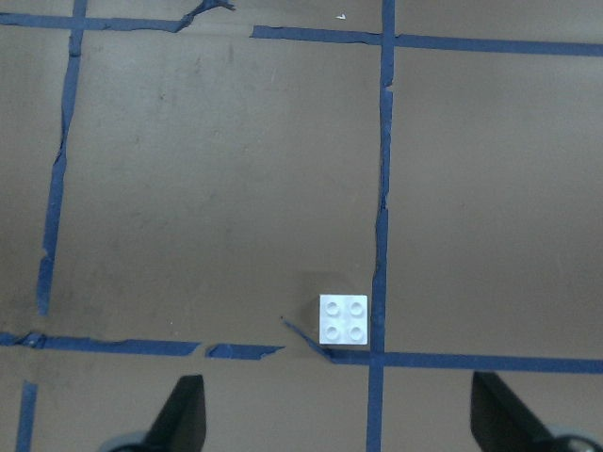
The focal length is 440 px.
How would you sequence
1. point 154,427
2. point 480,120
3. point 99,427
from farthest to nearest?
1. point 480,120
2. point 99,427
3. point 154,427

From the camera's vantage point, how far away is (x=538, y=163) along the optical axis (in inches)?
12.83

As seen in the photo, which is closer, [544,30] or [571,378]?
[571,378]

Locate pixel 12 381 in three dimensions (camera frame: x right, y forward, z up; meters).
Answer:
(-0.203, 0.303, -0.109)

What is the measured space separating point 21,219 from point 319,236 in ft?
0.713

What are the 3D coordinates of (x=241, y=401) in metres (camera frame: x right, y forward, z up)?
(-0.043, 0.303, -0.122)

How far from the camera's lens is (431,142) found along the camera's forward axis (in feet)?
1.073

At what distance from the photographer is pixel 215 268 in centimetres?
31.4

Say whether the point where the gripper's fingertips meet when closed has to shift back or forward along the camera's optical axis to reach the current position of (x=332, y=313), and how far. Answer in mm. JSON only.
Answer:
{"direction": "forward", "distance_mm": 128}

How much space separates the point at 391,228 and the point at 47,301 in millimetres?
251

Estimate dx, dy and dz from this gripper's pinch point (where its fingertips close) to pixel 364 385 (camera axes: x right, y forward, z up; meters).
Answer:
(0.031, 0.146, -0.054)

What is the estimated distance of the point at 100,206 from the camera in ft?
1.047

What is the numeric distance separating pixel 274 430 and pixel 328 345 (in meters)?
0.069

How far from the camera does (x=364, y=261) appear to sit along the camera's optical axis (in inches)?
12.45

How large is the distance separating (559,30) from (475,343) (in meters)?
0.249

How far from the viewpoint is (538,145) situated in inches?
12.90

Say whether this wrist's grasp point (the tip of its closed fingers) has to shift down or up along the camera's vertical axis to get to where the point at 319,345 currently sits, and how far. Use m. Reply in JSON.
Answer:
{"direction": "down", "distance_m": 0.026}

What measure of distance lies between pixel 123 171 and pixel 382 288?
8.14 inches

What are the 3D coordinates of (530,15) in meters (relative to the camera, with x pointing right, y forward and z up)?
(0.177, 0.340, 0.164)

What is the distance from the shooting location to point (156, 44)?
335 millimetres

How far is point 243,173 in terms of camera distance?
1.060ft

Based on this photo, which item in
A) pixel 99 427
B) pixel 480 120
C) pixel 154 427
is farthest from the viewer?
pixel 480 120

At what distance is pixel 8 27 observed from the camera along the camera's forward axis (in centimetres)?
33.5

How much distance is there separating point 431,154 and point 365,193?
5.8 cm

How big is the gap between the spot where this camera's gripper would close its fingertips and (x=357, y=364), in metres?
0.155

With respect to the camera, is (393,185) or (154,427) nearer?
(154,427)

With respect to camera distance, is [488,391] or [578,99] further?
[578,99]
